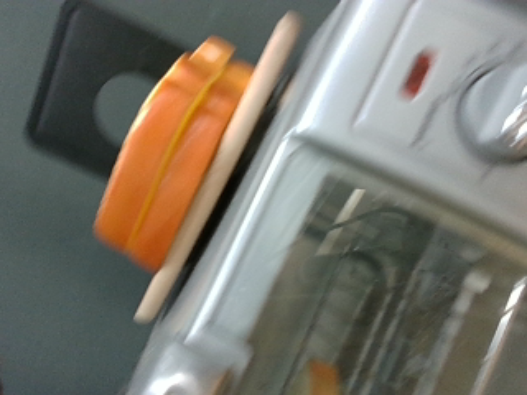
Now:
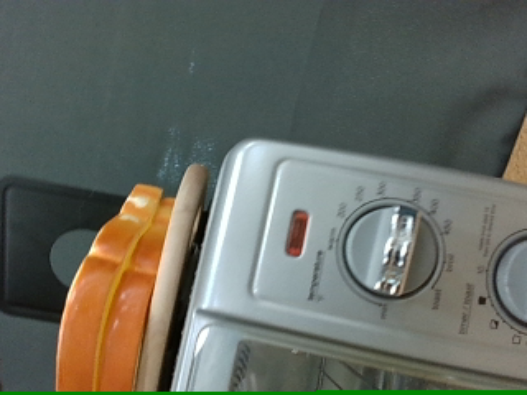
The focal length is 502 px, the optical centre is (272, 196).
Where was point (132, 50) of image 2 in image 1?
out of view
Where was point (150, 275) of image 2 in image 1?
[224, 112]
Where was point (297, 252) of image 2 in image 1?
[410, 96]
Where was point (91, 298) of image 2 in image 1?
[164, 115]
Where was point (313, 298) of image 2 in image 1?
[415, 146]
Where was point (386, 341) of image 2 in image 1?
[479, 203]
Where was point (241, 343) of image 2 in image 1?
[325, 178]
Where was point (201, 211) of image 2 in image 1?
[283, 67]
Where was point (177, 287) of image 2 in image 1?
[252, 127]
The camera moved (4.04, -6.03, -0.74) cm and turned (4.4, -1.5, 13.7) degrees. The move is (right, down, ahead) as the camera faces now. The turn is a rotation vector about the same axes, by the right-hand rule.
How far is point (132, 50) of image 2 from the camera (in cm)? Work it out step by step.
In image 1: out of view, so can't triangulate
Depth by eye ≈ 47.4 cm
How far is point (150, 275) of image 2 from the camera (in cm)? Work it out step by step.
In image 1: (224, 112)
Lens distortion: small
With the camera's turn undone = (224, 112) rotated by (-4.4, 1.5, -13.7) degrees = (224, 163)
Shift in y = 163 - 275 = -112 px
Pixels from centre = 163 - 196 = -33 px
Depth = (focal length · move down - pixels from centre · move ahead) / shift = (502 · (-6.03) - (-33) · (-0.74)) / (-112) = (-3027.06 - 24.42) / (-112) = -3051.48 / (-112) = 27.2 cm
